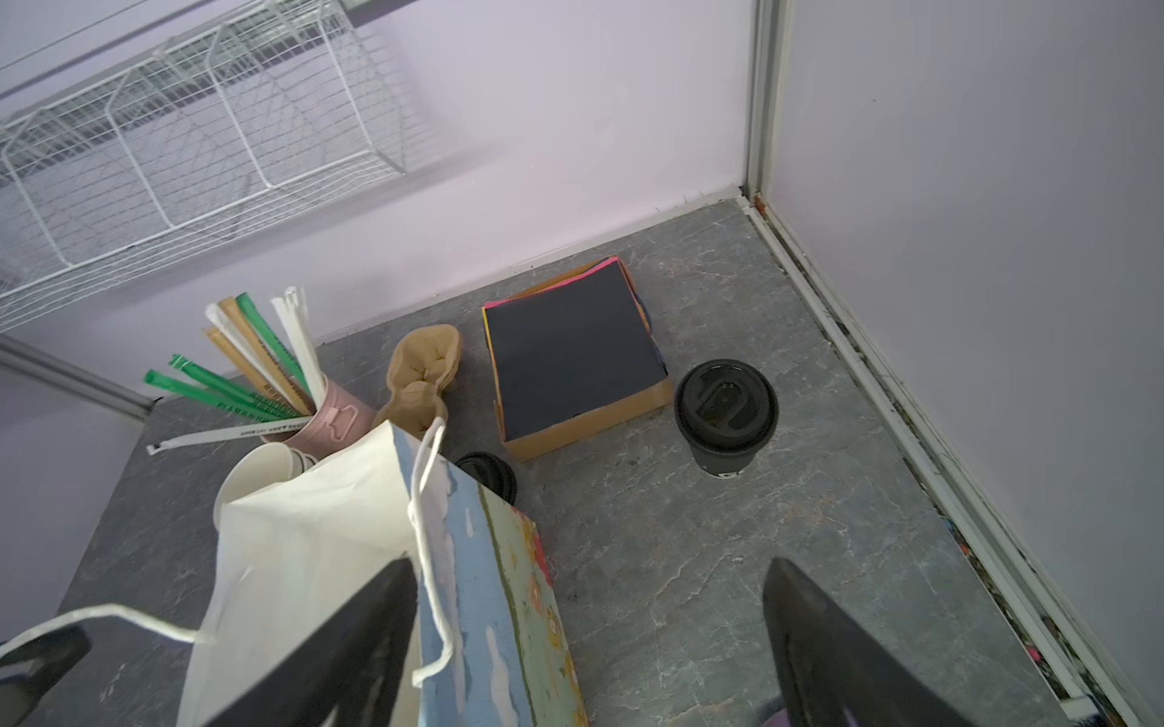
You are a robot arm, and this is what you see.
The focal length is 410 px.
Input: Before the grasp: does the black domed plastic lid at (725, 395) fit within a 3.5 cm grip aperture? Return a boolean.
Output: false
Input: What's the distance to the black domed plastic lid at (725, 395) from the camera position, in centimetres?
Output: Looks like 36.2 cm.
